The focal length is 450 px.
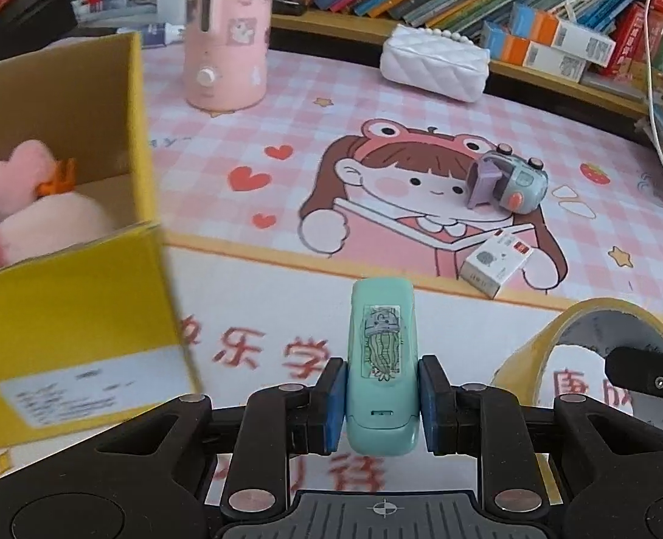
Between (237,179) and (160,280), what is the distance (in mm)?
210

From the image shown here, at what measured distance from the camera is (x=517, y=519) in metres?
0.054

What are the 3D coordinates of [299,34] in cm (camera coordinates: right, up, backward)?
(-5.1, 31.9, -56.2)

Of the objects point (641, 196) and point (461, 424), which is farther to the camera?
point (641, 196)

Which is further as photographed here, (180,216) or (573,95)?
(573,95)

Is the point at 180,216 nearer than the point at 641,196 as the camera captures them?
Yes

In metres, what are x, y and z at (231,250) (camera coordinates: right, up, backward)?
(-0.066, 0.012, -0.295)

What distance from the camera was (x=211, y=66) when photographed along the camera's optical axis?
0.386 metres

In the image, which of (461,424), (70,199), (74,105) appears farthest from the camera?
(74,105)

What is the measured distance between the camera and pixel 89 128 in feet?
0.963

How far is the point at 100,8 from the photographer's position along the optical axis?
61.9 cm

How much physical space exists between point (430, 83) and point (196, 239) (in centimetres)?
33.1

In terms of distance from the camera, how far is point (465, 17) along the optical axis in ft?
1.786

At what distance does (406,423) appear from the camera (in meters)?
0.125

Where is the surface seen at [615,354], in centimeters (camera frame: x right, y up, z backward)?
(12.7, -4.0, -17.4)

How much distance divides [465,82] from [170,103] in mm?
322

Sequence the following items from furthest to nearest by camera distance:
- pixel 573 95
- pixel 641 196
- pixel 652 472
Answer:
pixel 573 95
pixel 641 196
pixel 652 472

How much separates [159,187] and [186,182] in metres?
0.022

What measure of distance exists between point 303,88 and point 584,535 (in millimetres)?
494

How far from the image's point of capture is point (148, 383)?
0.192 metres

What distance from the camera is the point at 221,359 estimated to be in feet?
0.784

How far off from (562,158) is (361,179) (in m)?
0.246

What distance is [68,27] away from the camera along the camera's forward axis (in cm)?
58.9
